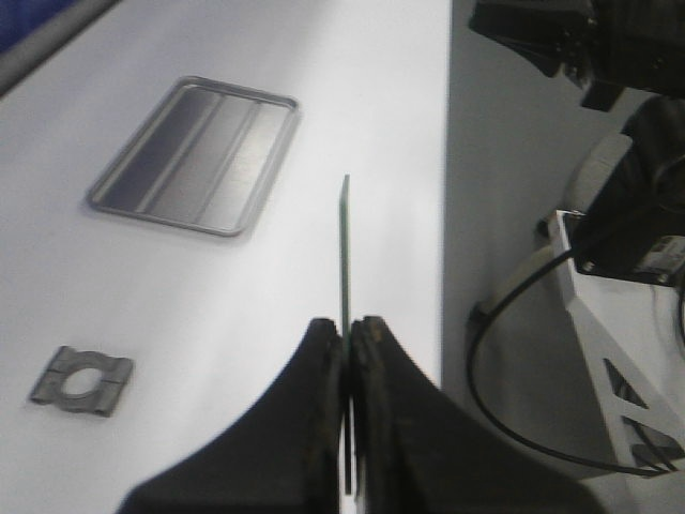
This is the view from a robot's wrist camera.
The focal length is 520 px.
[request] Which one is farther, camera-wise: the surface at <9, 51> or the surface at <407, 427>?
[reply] the surface at <9, 51>
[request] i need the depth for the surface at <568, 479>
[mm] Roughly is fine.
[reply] 61 mm
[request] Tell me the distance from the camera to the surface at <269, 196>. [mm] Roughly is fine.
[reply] 510 mm
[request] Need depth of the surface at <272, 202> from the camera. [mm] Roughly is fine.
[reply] 505 mm
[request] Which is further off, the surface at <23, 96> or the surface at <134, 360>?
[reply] the surface at <23, 96>
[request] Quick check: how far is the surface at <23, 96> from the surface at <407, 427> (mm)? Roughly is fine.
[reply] 629 mm
